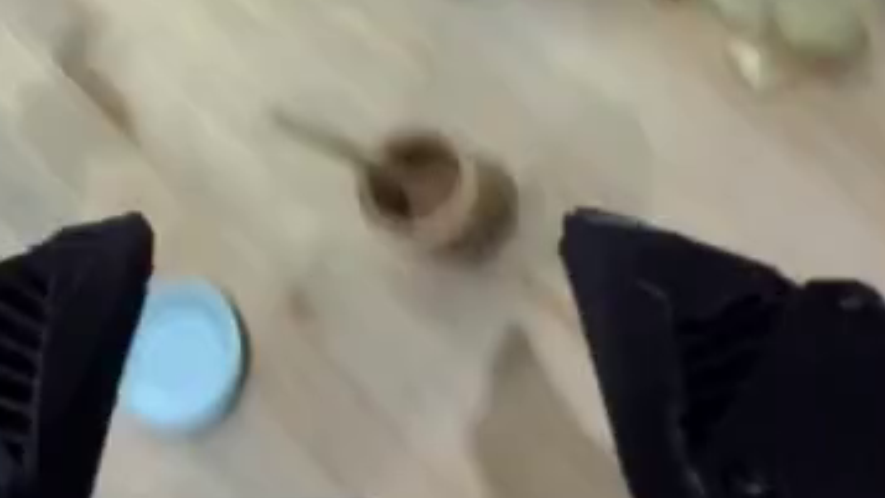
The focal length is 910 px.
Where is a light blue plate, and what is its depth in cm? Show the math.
Location: (187, 348)
Endpoints: (165, 429), (211, 285)
Apparent size = sqrt((211 - 165)^2 + (429 - 285)^2) = 151 px
Real size ≈ 7.9 cm
Depth = focal length * real size / apparent size = 910 * 7.9 / 151 = 47.6 cm
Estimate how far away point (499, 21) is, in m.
0.481
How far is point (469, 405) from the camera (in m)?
0.441
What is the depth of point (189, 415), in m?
0.475
